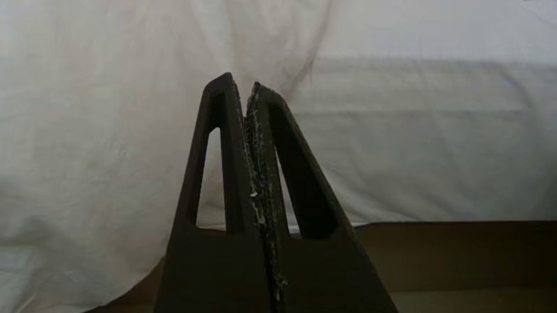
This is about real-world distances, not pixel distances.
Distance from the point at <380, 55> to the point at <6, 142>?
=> 353 millimetres
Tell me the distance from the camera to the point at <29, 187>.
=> 275 millimetres
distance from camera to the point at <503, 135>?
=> 533 millimetres
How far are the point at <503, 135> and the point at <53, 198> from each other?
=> 459 millimetres
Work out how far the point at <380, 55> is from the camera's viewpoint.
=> 474 millimetres
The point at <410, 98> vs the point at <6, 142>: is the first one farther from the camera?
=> yes
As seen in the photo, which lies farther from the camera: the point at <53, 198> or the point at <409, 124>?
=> the point at <409, 124>
